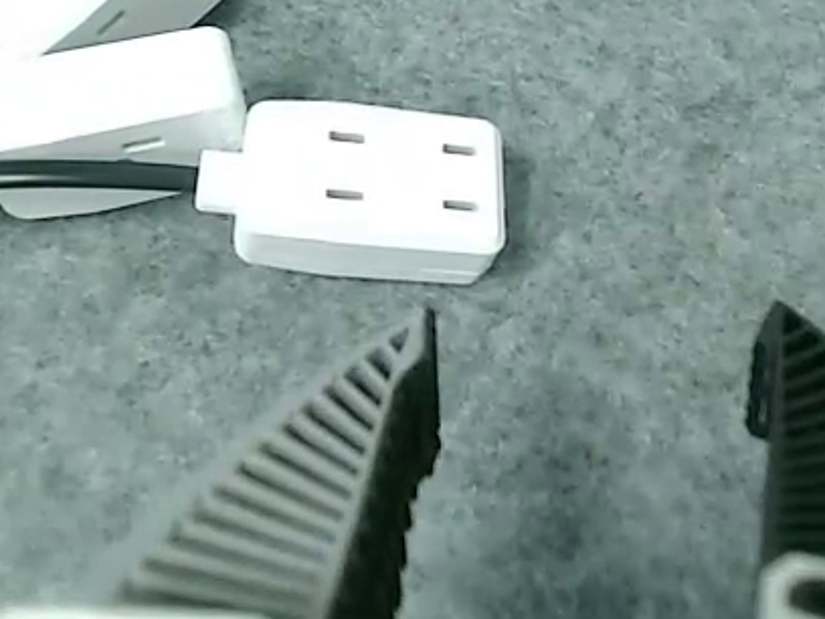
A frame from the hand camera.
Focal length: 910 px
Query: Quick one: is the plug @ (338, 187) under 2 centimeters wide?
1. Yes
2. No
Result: 2
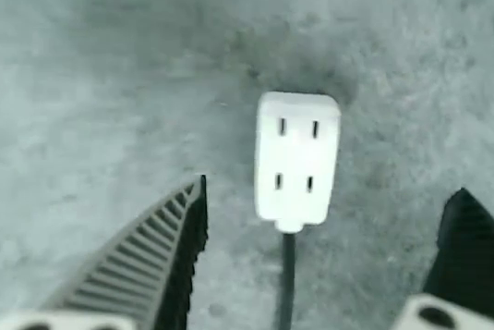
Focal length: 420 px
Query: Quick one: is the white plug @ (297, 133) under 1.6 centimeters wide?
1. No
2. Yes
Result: 1
